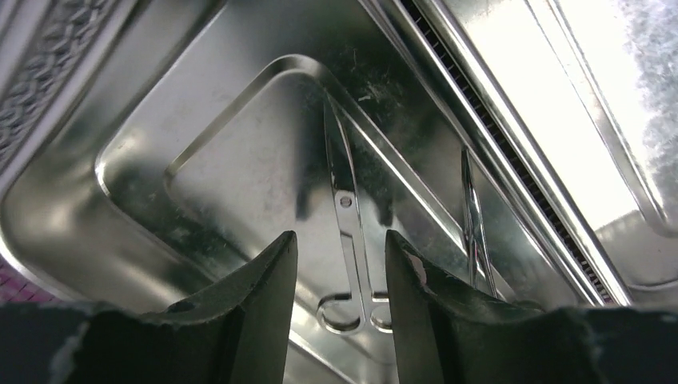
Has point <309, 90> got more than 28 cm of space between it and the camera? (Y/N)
N
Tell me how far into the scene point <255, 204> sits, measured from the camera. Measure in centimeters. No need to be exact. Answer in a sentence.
Point <255, 204> lies at roughly 17 cm from the camera.
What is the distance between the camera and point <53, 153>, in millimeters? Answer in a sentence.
Point <53, 153> appears at a camera distance of 138 mm.
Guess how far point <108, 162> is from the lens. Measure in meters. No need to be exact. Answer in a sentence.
The camera sees point <108, 162> at a depth of 0.16 m.
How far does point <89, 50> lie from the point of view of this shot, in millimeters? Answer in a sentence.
From where the picture was taken, point <89, 50> is about 89 mm away.
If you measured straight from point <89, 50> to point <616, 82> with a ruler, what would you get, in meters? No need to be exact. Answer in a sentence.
A string stretched from point <89, 50> to point <616, 82> would measure 0.17 m.
